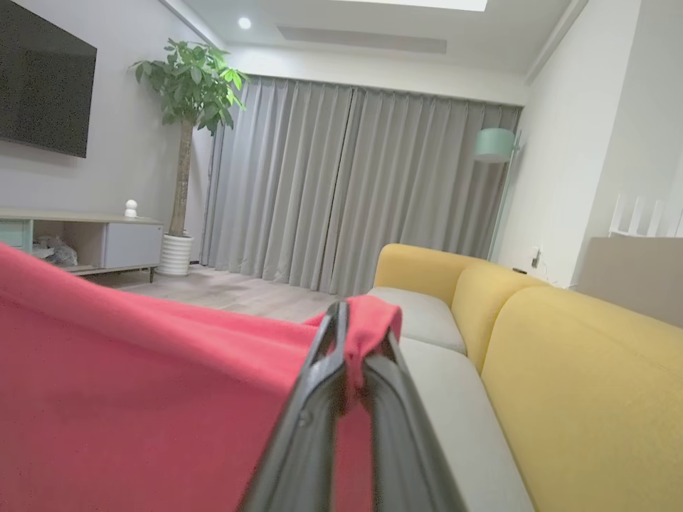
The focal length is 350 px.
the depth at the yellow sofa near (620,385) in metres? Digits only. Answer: 0.50
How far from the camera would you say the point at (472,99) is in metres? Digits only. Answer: 3.22
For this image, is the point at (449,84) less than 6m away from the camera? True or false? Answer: True
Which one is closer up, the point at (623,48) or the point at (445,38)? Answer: point at (623,48)
